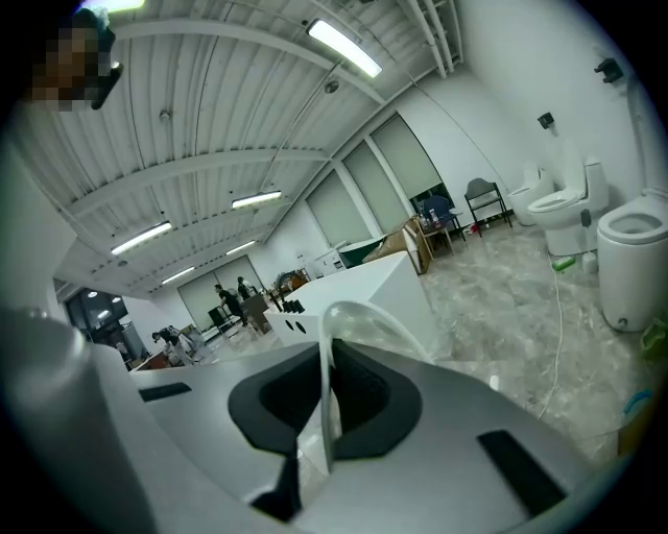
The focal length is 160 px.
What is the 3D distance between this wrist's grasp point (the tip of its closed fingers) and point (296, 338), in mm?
1363

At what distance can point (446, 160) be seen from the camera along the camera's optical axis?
211.5cm

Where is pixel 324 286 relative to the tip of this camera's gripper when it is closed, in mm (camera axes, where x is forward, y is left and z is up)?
(1288, 86, -131)

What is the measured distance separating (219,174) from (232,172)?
0.793ft

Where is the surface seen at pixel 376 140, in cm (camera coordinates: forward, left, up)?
(276.5, -88.3, 266.3)

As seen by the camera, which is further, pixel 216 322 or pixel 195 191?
pixel 216 322

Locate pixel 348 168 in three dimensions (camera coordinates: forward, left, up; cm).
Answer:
(350.2, -33.2, 239.2)

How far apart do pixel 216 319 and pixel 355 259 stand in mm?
5103

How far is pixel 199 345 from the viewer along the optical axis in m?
4.238

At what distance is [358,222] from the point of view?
396.9cm

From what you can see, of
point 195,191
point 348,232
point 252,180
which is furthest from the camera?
point 348,232

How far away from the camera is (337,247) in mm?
4197

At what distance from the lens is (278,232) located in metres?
5.237

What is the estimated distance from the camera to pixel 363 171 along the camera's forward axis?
330.2cm

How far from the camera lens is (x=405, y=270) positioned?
0.979m

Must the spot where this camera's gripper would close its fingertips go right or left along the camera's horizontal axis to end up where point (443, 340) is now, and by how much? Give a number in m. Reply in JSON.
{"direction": "right", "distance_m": 0.711}

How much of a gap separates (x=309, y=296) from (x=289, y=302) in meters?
0.237

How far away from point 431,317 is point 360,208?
123.88 inches

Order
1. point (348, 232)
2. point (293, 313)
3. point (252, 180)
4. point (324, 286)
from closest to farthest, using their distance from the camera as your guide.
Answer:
point (293, 313) < point (324, 286) < point (252, 180) < point (348, 232)

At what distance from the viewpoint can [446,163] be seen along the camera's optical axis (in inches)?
84.32

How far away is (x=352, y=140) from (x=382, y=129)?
718mm

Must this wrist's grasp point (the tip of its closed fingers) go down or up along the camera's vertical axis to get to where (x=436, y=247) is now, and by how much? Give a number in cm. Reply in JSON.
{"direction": "up", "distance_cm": 37.3}

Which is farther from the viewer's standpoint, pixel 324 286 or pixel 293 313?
pixel 324 286

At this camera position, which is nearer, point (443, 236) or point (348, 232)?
point (443, 236)

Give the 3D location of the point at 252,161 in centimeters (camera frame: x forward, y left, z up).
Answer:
(216.6, 137.2, 174.5)

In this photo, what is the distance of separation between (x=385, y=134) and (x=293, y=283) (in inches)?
202.91

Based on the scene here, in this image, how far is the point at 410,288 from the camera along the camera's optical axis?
96.7 centimetres
